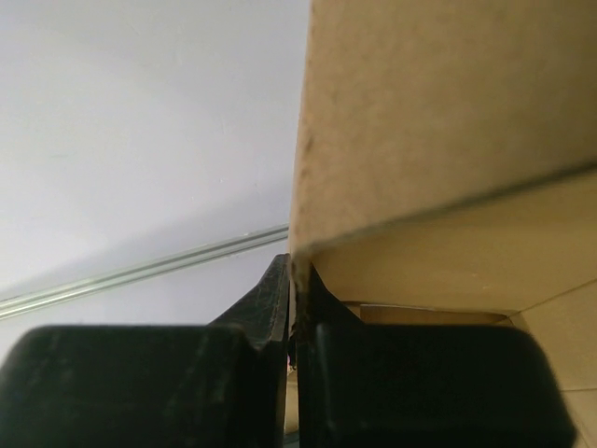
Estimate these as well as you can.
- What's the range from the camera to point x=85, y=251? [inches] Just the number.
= 27.7
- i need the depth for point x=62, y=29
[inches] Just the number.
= 13.8
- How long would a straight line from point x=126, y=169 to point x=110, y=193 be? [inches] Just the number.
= 2.6
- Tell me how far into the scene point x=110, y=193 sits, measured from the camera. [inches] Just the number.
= 22.9
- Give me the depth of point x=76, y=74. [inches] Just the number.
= 15.5
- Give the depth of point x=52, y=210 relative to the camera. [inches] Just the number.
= 22.5
